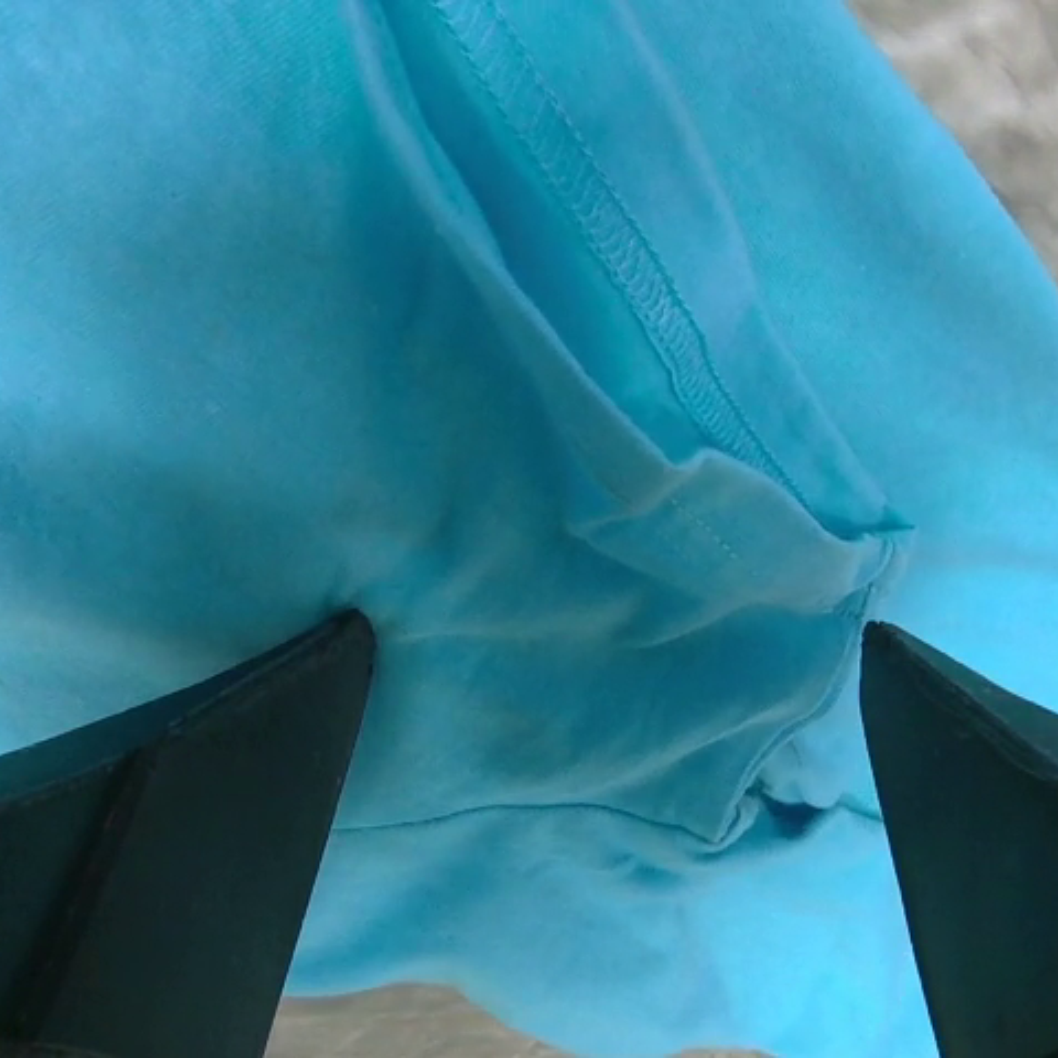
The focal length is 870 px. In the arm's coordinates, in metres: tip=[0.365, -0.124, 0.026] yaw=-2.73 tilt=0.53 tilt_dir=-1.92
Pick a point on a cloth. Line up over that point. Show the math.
Cloth: pixel (598, 342)
Where the gripper would land: (595, 615)
Gap right in the image: about 0.002 m
Gap up in the image: about 0.049 m
Image right, in the arm's axes = (cos(yaw), sin(yaw)) = (cos(-2.73), sin(-2.73)) = (-0.916, -0.400)
Image up, in the arm's axes = (-sin(yaw), cos(yaw)) = (0.400, -0.916)
Move = gap right * image right + gap up * image up = 0.002 * (-0.916, -0.400) + 0.049 * (0.400, -0.916) = (0.018, -0.046) m
New position = tip + move = (0.365, -0.124) + (0.018, -0.046) = (0.383, -0.170) m
Length of the move = sqrt(0.018^2 + (-0.046)^2) = 0.049 m
Lined up already (within 0.02 m)? 0.049 >= 0.02, so no
